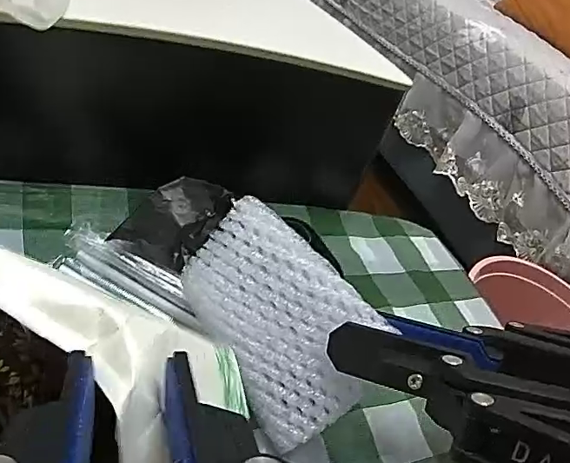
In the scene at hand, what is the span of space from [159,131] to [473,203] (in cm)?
72.1

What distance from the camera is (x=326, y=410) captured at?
0.200 metres

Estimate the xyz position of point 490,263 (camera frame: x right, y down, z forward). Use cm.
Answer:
(19.6, 2.9, 47.8)

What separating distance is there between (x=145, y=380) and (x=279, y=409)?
0.303 ft

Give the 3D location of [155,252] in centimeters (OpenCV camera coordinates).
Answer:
(-6.1, 1.0, 24.8)

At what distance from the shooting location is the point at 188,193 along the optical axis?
26.7 cm

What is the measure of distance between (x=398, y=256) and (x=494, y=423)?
0.234 m

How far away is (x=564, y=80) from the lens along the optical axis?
2.520ft

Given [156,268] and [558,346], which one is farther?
[156,268]

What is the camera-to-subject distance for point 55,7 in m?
0.211

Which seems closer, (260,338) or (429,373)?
(429,373)

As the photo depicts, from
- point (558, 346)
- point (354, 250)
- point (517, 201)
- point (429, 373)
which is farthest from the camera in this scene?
point (517, 201)

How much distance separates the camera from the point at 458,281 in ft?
1.190

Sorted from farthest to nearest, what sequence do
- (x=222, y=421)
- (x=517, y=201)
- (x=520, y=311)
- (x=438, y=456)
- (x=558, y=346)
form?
(x=517, y=201)
(x=520, y=311)
(x=438, y=456)
(x=558, y=346)
(x=222, y=421)

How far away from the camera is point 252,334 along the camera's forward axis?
20.7 cm

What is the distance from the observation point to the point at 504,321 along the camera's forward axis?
53.2cm

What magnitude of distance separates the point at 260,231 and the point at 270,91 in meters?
0.102

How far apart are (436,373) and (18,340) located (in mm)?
140

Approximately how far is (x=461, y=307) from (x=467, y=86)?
0.695 metres

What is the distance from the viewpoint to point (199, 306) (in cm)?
21.2

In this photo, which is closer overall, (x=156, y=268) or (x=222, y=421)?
(x=222, y=421)

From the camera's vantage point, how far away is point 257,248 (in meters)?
0.212

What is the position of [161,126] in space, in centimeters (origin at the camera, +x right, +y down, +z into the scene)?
(-6.4, -5.6, 27.2)
